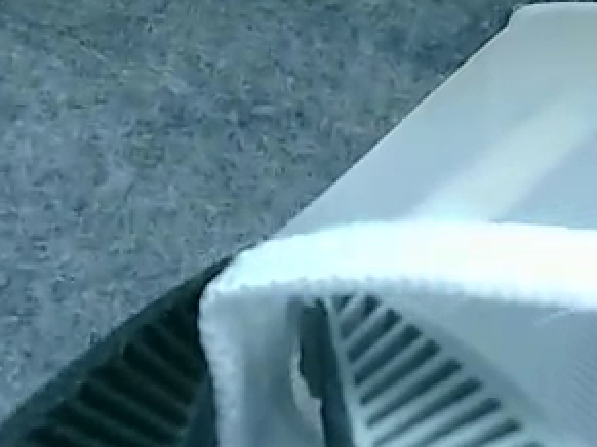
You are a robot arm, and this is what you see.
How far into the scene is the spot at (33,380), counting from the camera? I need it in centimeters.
23.8 cm, roughly.
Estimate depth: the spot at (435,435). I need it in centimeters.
I'd say 9.2 cm.
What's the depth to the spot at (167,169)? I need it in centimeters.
Maybe 24.0 cm.
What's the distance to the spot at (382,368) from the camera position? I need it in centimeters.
The camera is 10.3 cm from the spot at (382,368).
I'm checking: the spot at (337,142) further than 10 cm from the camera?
Yes
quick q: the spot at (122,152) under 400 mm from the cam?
Yes
